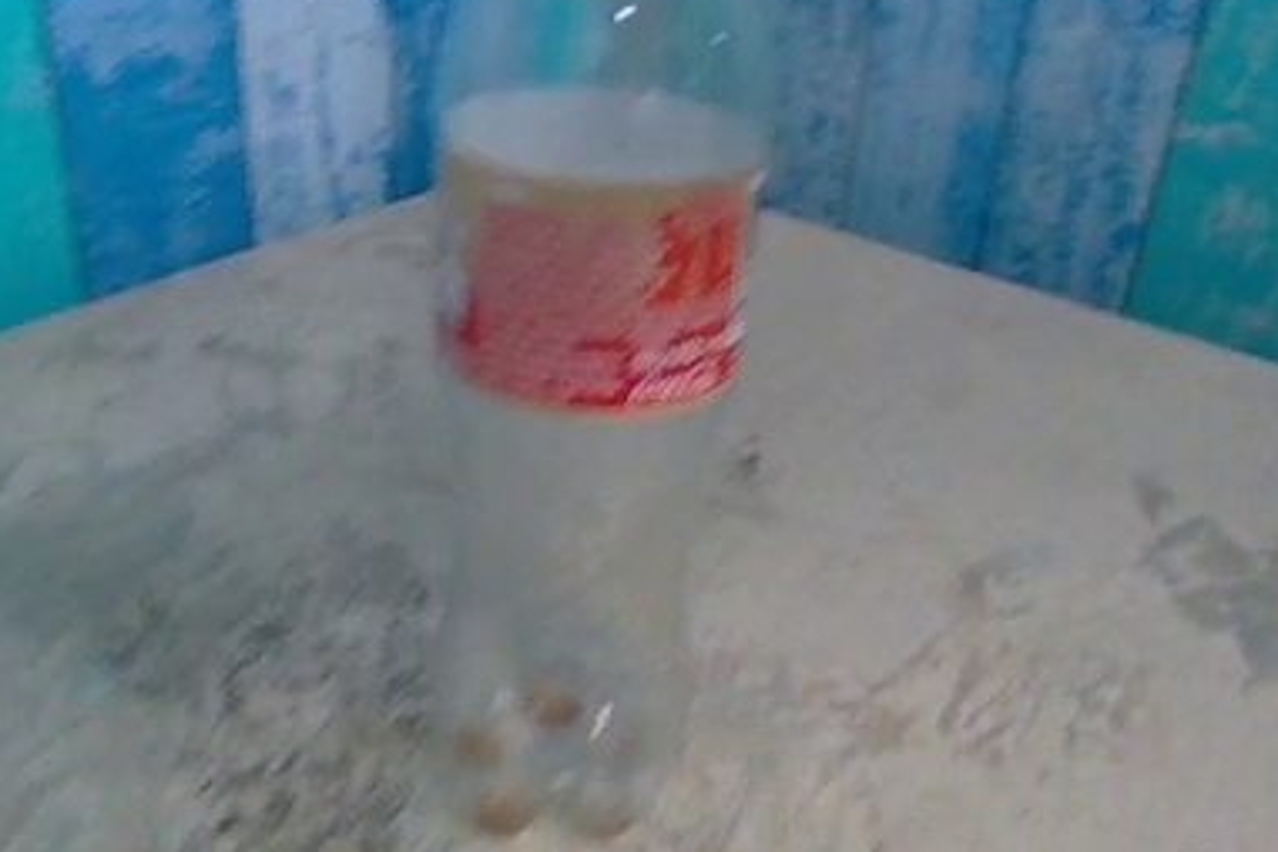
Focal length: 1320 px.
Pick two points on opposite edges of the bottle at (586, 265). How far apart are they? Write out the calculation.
Physical span ≈ 5.5 cm
Edge pixels: (442, 258), (740, 274)
Span in the image = √((740 − 442)² + (274 − 258)²) = 298 px
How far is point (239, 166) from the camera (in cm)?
61.8
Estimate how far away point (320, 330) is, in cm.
54.6
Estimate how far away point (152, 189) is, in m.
0.58
